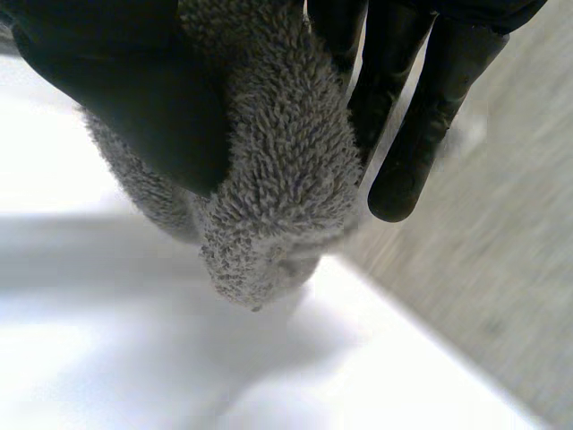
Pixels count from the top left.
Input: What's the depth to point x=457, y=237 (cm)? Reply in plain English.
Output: It's about 57.2 centimeters away.
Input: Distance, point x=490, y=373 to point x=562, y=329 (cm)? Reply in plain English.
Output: 12.2 centimeters
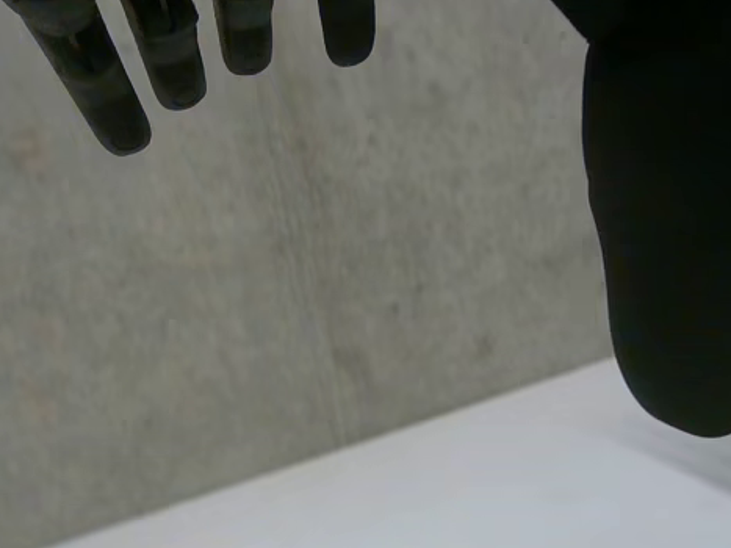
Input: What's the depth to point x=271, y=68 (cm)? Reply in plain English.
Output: It's about 68.1 centimeters away.
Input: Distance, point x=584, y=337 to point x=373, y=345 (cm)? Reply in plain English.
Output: 31.4 centimeters
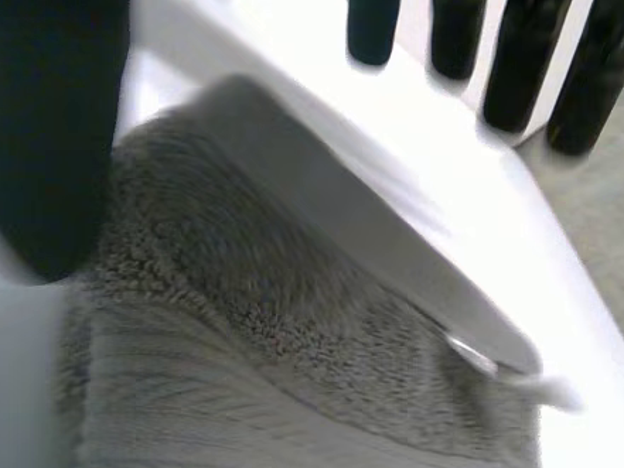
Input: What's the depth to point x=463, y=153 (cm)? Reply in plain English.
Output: It's about 61.8 centimeters away.
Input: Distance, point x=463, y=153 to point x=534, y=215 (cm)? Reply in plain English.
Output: 14.0 centimeters
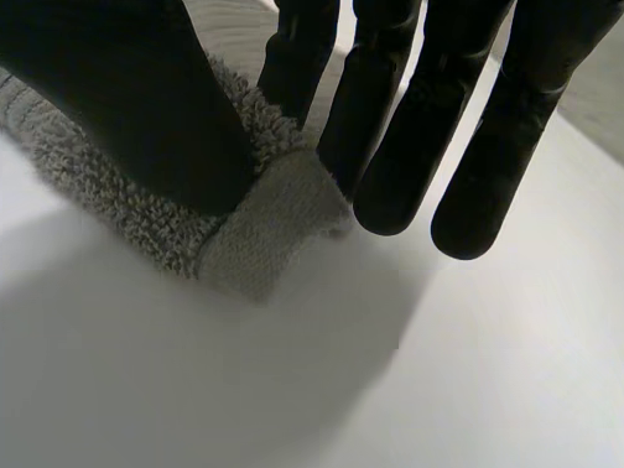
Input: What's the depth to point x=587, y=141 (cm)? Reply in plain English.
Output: It's about 53.5 centimeters away.
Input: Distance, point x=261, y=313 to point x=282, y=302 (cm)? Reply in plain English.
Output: 1.3 centimeters
